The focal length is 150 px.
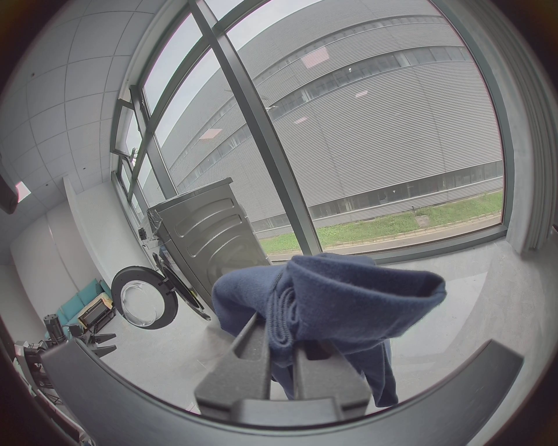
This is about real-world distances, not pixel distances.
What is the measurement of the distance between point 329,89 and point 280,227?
38.01 inches

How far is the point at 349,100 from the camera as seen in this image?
615 millimetres

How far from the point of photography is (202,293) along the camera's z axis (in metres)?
0.482

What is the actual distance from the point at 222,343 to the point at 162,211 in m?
0.872

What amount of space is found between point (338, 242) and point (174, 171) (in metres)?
1.896

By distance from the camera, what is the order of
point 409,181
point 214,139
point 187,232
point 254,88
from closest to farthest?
point 187,232 → point 409,181 → point 254,88 → point 214,139

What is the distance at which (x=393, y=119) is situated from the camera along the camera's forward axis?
1.860 feet

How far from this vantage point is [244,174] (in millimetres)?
1088

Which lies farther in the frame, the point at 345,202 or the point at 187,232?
the point at 345,202

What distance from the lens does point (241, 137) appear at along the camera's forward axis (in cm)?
95.6

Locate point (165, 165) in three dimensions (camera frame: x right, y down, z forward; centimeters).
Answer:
(-142.7, -72.8, 155.4)

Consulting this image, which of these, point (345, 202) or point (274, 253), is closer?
point (345, 202)

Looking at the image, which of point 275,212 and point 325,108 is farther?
point 275,212

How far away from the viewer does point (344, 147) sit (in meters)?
0.749

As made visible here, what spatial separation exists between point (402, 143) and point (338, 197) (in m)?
0.486

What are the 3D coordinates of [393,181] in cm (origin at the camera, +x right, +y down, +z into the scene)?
(64.0, -23.3, 70.8)

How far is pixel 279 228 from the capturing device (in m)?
1.173

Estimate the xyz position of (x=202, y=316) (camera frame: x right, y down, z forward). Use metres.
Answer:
(-0.434, 0.533, 0.717)

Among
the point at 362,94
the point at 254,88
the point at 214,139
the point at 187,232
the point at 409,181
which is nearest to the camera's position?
the point at 187,232

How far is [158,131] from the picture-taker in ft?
4.488

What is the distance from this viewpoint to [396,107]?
528 millimetres

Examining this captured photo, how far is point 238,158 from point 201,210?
0.661m

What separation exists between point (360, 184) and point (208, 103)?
1.272m
